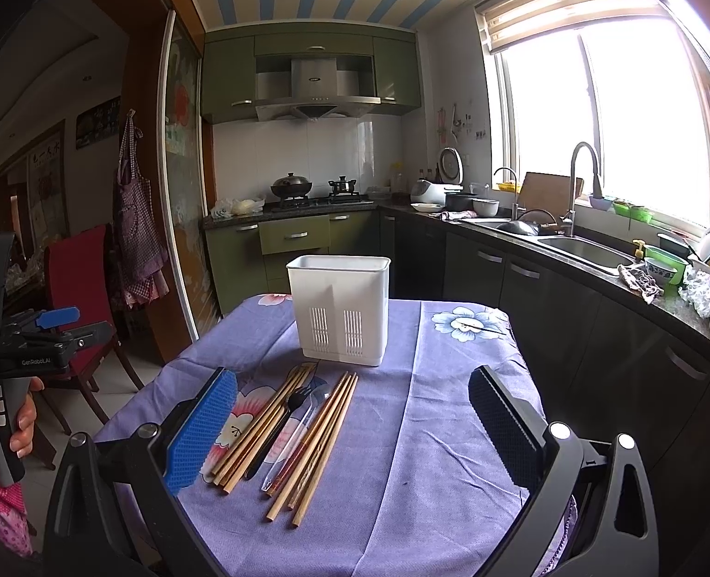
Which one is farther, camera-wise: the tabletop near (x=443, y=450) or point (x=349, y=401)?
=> point (x=349, y=401)
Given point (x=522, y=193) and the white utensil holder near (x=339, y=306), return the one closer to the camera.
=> white utensil holder near (x=339, y=306)
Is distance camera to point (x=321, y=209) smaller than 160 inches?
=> Yes
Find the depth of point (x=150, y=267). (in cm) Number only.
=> 118.3
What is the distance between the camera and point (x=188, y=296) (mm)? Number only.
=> 1419
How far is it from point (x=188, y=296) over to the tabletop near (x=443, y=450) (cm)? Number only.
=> 155.7
